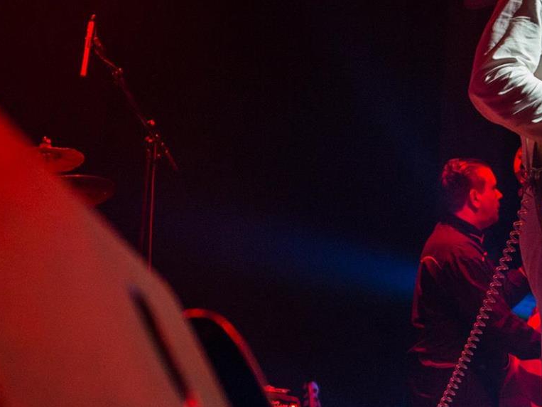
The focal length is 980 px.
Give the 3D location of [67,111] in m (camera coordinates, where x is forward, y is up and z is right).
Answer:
(6.29, 0.56, -1.25)

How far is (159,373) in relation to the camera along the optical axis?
68 centimetres

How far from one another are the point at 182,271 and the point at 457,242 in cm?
262

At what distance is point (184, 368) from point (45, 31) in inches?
218

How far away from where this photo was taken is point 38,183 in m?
0.67

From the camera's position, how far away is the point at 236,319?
6.52 m

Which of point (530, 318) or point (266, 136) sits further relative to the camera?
point (266, 136)

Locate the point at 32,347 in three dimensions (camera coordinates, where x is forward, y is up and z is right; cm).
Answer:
(49, -7, -12)

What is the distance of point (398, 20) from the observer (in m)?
6.42

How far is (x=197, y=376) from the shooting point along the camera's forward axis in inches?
32.4

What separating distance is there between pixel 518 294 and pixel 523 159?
1.81 m

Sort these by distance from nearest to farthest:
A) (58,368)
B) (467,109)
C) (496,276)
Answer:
(58,368)
(496,276)
(467,109)

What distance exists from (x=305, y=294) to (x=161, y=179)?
1.27 metres

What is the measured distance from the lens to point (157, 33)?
672cm

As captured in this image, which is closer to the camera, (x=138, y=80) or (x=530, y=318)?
(x=530, y=318)

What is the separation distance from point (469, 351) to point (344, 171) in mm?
2731

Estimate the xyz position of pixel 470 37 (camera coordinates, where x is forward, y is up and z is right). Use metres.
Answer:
(6.02, 1.02, 1.23)

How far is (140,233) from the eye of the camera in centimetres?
620

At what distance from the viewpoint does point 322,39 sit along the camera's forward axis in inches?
263

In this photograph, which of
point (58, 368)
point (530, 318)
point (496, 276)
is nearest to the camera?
point (58, 368)

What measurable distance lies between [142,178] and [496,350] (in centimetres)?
314

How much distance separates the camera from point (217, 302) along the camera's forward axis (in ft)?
21.6

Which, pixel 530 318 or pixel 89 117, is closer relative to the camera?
pixel 530 318
